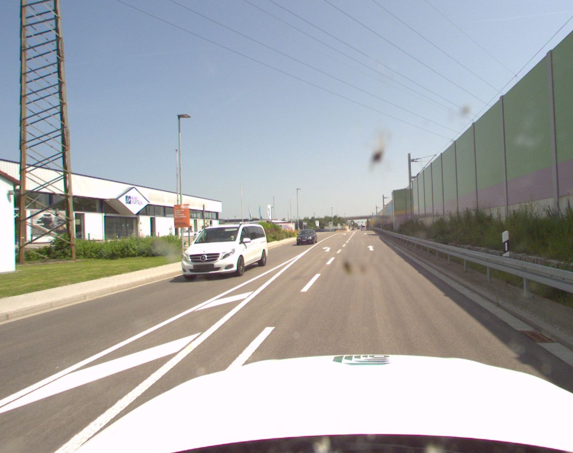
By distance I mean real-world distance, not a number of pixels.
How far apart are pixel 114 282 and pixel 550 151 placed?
48.8 feet

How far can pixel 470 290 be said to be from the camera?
24.4 ft

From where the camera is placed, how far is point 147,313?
7.65m

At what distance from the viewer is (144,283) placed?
1315cm

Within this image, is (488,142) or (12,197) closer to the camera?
(488,142)

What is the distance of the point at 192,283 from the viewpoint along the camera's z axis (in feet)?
39.2

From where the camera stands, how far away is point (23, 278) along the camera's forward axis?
1492 centimetres

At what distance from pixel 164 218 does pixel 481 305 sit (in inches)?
2042

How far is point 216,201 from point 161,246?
46.2m

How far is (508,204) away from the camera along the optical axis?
506 inches

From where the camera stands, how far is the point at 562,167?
8958 mm

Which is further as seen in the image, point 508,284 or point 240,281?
point 240,281

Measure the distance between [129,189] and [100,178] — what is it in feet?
12.6

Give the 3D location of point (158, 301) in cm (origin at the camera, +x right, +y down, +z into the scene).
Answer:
(-284, 172, 887)

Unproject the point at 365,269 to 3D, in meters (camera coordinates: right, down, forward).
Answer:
(2.87, 1.52, 12.05)

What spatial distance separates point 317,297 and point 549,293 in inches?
189

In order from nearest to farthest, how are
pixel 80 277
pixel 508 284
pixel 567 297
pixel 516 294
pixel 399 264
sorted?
pixel 567 297 → pixel 516 294 → pixel 508 284 → pixel 399 264 → pixel 80 277

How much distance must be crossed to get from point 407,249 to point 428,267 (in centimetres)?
905

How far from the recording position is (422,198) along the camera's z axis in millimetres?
32435

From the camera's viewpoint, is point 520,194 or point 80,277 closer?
point 520,194

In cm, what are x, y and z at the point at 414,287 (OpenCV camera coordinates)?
(318, 151, 815)

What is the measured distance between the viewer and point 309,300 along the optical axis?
7.37 meters

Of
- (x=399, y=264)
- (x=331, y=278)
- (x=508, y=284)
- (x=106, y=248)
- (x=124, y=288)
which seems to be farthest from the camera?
(x=106, y=248)
